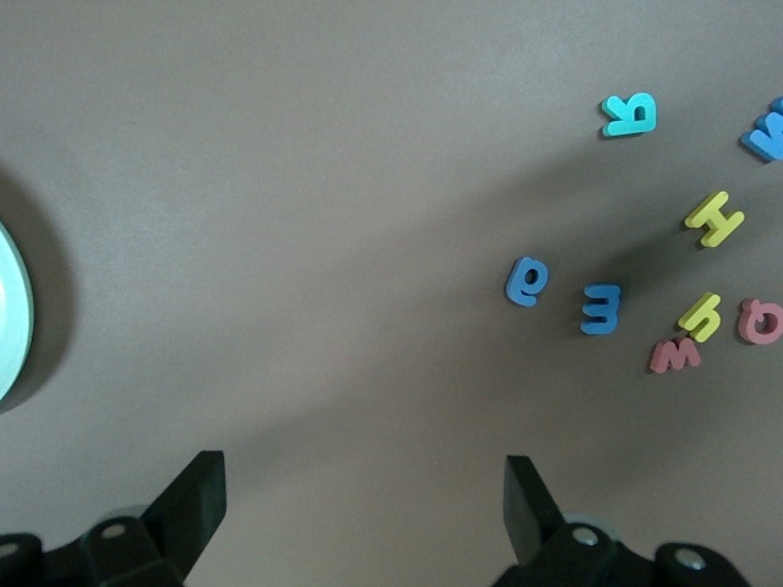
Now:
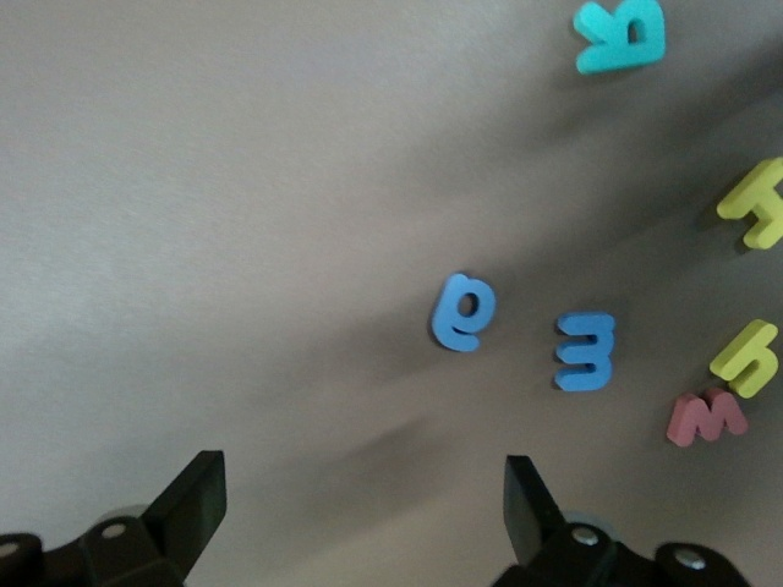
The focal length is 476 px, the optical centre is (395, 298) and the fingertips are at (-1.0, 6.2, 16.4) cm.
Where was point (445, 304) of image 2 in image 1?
[516, 275]
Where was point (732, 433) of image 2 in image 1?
[691, 365]
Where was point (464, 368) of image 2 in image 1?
[525, 316]
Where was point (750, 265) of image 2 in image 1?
[704, 257]
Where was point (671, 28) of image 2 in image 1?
[659, 112]
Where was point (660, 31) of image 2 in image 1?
[653, 113]
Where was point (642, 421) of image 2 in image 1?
[634, 356]
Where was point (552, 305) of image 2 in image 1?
[582, 278]
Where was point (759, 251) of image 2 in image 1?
[710, 248]
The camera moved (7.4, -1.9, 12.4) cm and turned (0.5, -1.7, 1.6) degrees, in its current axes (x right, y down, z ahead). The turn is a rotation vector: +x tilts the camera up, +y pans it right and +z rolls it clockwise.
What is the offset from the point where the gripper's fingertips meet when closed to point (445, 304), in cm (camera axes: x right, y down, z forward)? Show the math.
In image 1: (516, 275)
Lens distortion: small
Corrected for the turn = (516, 275) rotated by (-0.5, 1.7, -1.6) degrees = (530, 275)
Shift in x = 530 - 445 = 85 px
Pixels from centre = 530 - 395 = 135 px
Depth = (focal length * move right - pixels from centre * move ahead) / shift = (476 * 7.4 - 135 * 12.4) / 85 = (3522.4 - 1674) / 85 = 1848.4 / 85 = 21.7 cm
Right of the camera = (x - centre x) * depth / focal length = (445 - 395) * 21.7 / 476 = 2.3 cm
Down from the camera = (y - centre y) * depth / focal length = (304 - 298) * 21.7 / 476 = 0.3 cm
From the fingertips = (right, down, depth) - fingertips = (2.3, 0.3, 21.7) - (-1.0, 6.2, 16.4) = (3.3, -5.9, 5.3) cm
Between the fingers? no
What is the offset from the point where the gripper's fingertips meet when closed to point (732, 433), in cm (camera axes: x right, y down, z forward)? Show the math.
In image 1: (691, 365)
Lens distortion: small
Corrected for the turn = (691, 365) rotated by (-0.5, 1.7, -1.6) degrees = (713, 362)
Shift in y = 362 - 433 = -71 px
Pixels from centre = 362 - 298 = 64 px
Depth = (focal length * move down - pixels from centre * move ahead) / shift = (476 * (-1.9) - 64 * 12.4) / (-71) = (-904.4 - 793.6) / (-71) = -1698 / (-71) = 23.9 cm
Right of the camera ~ 17.1 cm
Down from the camera ~ 6.9 cm
From the fingertips = (right, down, depth) - fingertips = (17.1, 6.9, 23.9) - (-1.0, 6.2, 16.4) = (18.1, 0.7, 7.5) cm
Between the fingers? no
